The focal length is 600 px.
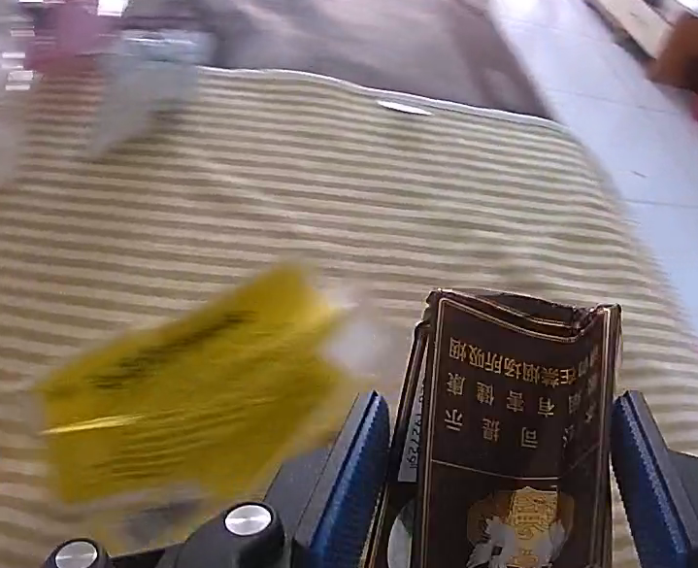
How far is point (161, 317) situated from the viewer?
240 mm

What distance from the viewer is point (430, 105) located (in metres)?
0.38

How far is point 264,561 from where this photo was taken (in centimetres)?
7.5

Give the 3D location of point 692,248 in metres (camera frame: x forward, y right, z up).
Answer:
(1.541, 0.992, 0.102)

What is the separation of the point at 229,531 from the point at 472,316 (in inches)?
2.49

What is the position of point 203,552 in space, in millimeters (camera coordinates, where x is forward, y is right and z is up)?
(73, -21, -35)

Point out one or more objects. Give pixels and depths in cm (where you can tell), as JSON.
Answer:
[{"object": "brown cigarette pack", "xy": [505, 463], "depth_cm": 10.6}, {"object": "clear plastic bottle", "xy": [0, 75]}, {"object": "yellow wrapper", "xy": [189, 395], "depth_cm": 18.1}, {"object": "striped cloth", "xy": [209, 230], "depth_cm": 27.5}]

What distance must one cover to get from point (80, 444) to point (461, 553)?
0.12 meters

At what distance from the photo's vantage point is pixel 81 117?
0.31m

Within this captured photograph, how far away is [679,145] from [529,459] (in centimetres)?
223.1

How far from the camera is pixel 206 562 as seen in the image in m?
0.07

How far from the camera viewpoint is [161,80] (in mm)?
287

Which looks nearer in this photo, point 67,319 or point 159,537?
point 159,537

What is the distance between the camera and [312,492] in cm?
8.8

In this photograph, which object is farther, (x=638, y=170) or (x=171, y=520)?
(x=638, y=170)

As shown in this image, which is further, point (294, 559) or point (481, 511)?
point (481, 511)

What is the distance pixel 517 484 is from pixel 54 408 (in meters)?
0.14

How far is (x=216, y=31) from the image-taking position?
39.9 cm
